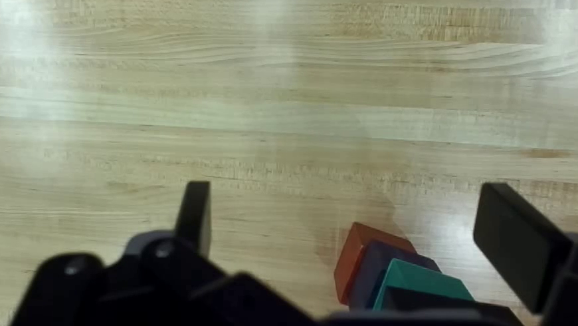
Measured from the camera, pixel (x=250, y=82) is 39.3 centimeters away.
distance from pixel (x=250, y=82) to pixel (x=106, y=73) is roughly 12.1 centimeters
The depth of pixel (x=280, y=305) is 8.9 centimeters.
The front-to-back separation from pixel (x=223, y=296) back to pixel (x=395, y=287) is 17.8 centimeters.
The Euclidean distance from pixel (x=280, y=305) to pixel (x=395, y=287) measures 19.3 centimeters.
Taking depth into account, pixel (x=383, y=167) and pixel (x=531, y=67) are 13.4 centimeters apart.
Along the camera's viewing axis, pixel (x=531, y=67) is 38.3 centimeters out.
